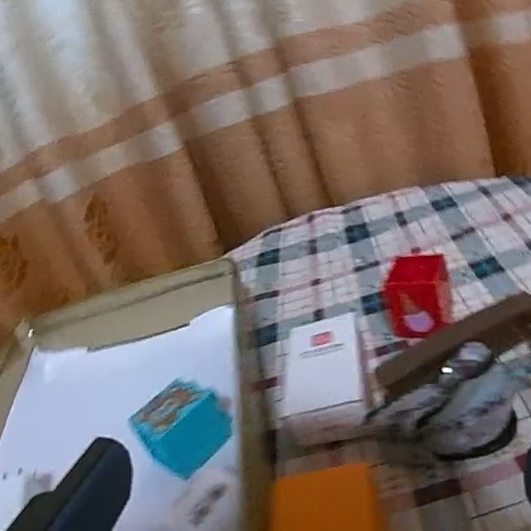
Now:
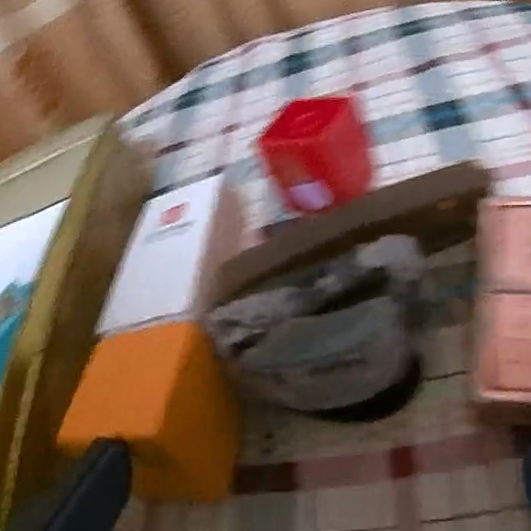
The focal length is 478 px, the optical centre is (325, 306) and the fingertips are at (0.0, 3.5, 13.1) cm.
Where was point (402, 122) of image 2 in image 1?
[458, 274]
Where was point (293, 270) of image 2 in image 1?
[432, 364]
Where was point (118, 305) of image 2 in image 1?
[292, 399]
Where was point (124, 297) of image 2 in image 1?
[295, 394]
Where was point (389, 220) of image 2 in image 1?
[485, 330]
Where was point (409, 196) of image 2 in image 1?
[494, 315]
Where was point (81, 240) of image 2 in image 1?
[241, 354]
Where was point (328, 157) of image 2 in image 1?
[435, 294]
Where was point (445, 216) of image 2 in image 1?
[509, 328]
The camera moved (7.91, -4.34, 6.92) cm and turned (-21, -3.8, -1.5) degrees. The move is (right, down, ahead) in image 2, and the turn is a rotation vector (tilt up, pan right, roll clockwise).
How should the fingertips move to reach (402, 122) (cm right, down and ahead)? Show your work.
Match in image 1: (458, 274)
Lens distortion: large, but it has little effect on this depth
Corrected for the turn = (458, 274) rotated by (21, 3.8, 1.5) degrees = (512, 86)
Shift in x = 512 - 402 = 110 px
Pixels from centre = 512 - 325 = 187 px
Depth = (focal length * move right - pixels from centre * move ahead) / shift = (478 * 7.91 - 187 * 6.92) / 110 = (3780.98 - 1294.04) / 110 = 2486.94 / 110 = 22.6 cm
Right of the camera: about 3.9 cm
Down from the camera: about -9.3 cm
From the fingertips = (right, down, depth) - fingertips = (3.9, -9.3, 22.6) - (0.0, 3.5, 13.1) = (3.9, -12.8, 9.5) cm
Between the fingers? no
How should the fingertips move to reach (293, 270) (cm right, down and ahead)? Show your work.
Match in image 1: (432, 364)
Lens distortion: small
Corrected for the turn = (432, 364) rotated by (21, 3.8, 1.5) degrees = (470, 189)
Shift in x = 470 - 293 = 177 px
Pixels from centre = 470 - 325 = 145 px
Depth = (focal length * move right - pixels from centre * move ahead) / shift = (478 * 7.91 - 145 * 6.92) / 177 = (3780.98 - 1003.4) / 177 = 2777.58 / 177 = 15.7 cm
Right of the camera = (x - centre x) * depth / focal length = (293 - 325) * 15.7 / 478 = -1.1 cm
Down from the camera = (y - centre y) * depth / focal length = (270 - 306) * 15.7 / 478 = -1.2 cm
From the fingertips = (right, down, depth) - fingertips = (-1.1, -1.2, 15.7) - (0.0, 3.5, 13.1) = (-1.1, -4.7, 2.6) cm
Between the fingers? no
